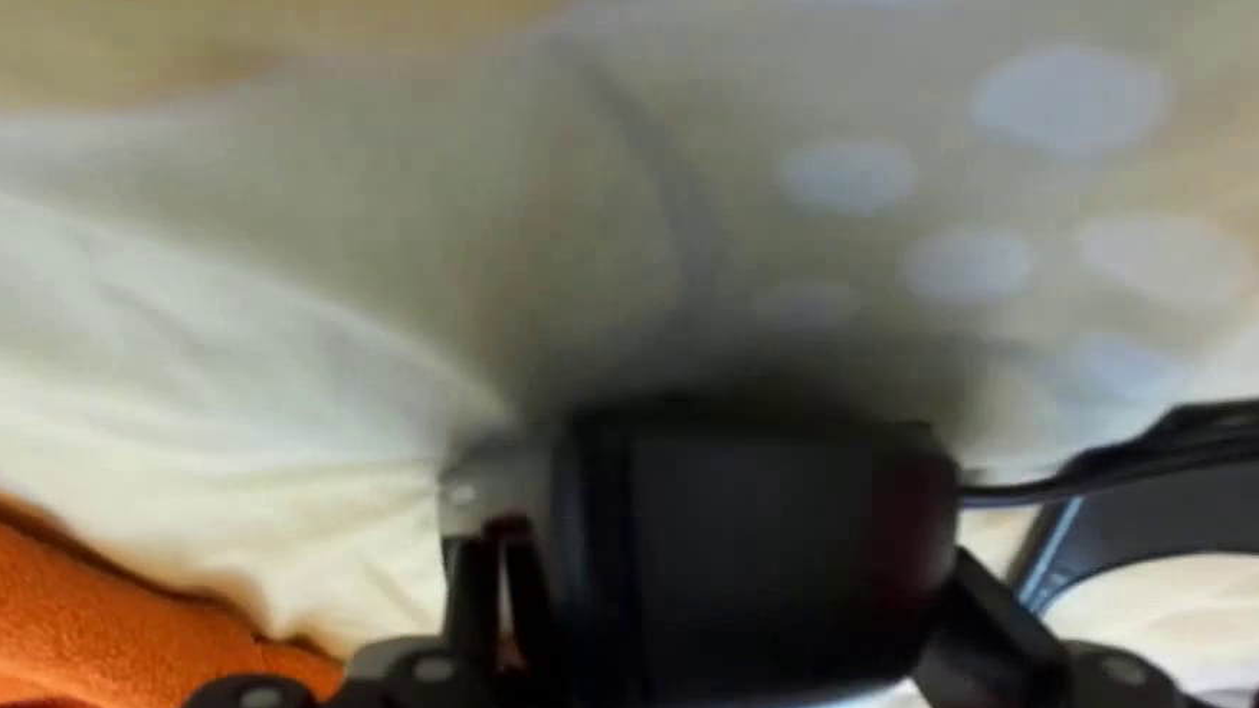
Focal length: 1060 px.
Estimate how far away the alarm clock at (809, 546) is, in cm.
14.4
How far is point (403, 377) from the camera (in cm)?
15.3
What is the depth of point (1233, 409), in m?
0.14
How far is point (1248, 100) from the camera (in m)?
0.09
